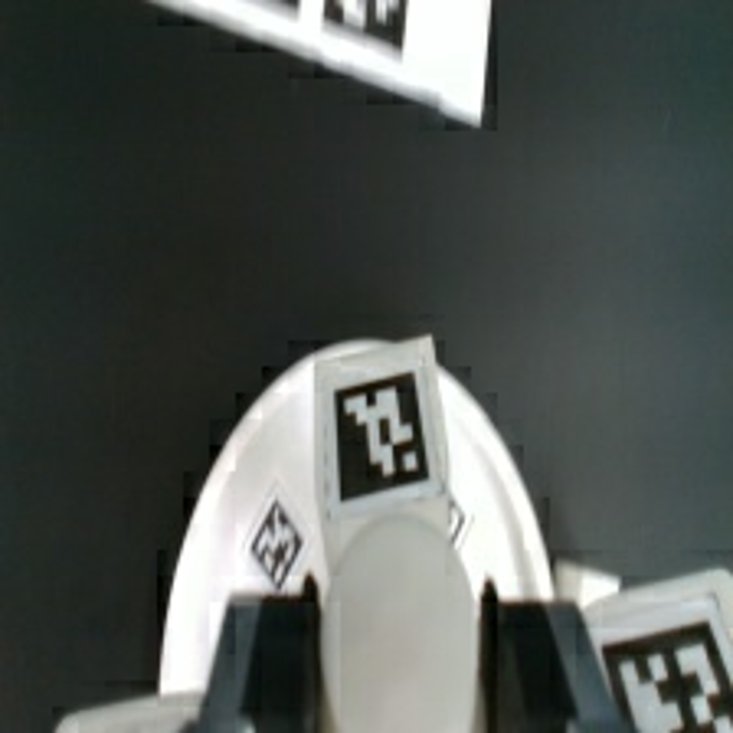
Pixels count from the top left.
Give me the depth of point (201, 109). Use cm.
28.8 centimeters.
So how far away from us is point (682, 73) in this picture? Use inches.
13.1 inches.
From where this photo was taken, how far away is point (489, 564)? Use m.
0.285 meters.
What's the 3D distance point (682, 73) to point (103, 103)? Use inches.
13.8 inches.
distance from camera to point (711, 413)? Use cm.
31.5 centimeters.
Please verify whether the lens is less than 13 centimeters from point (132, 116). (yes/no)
No.
